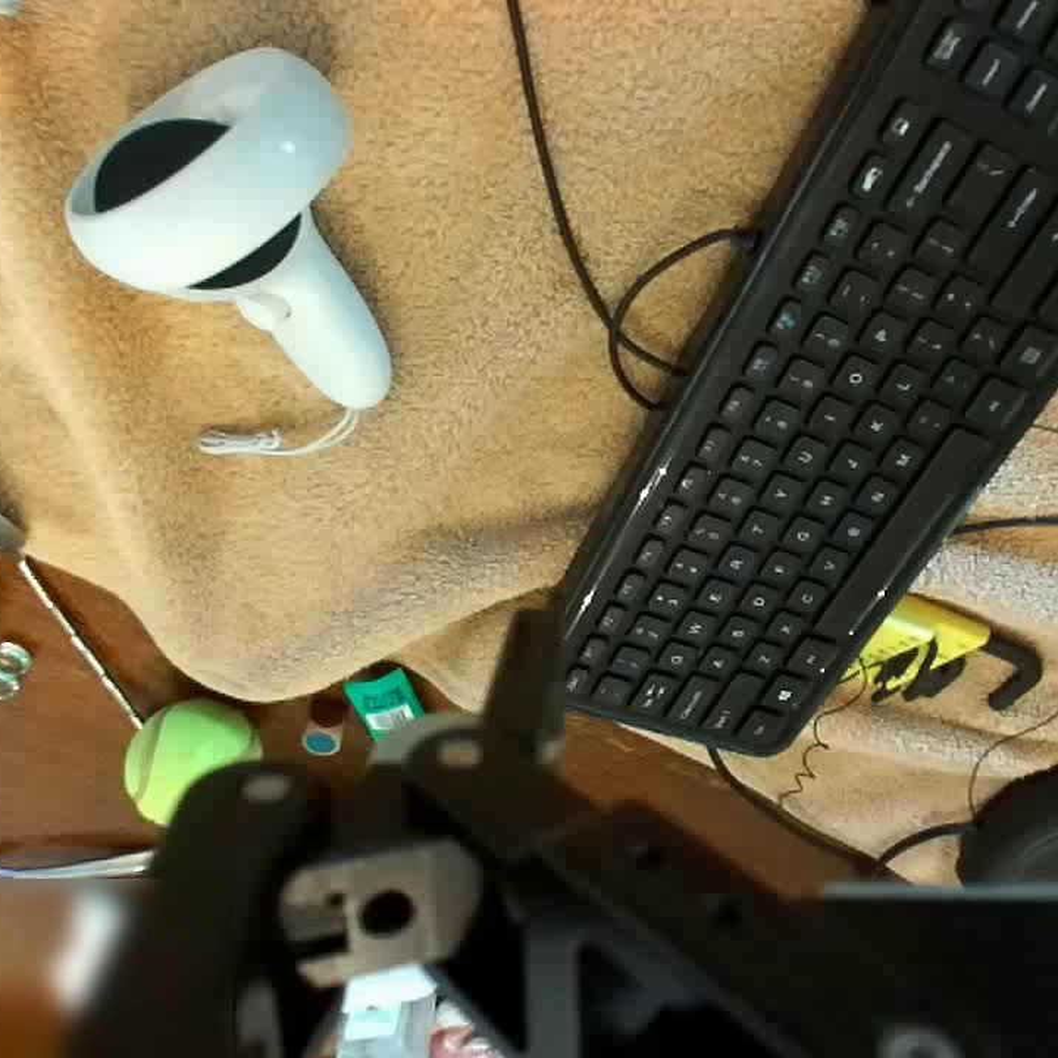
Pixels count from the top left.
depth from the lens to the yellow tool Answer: 0.510 meters
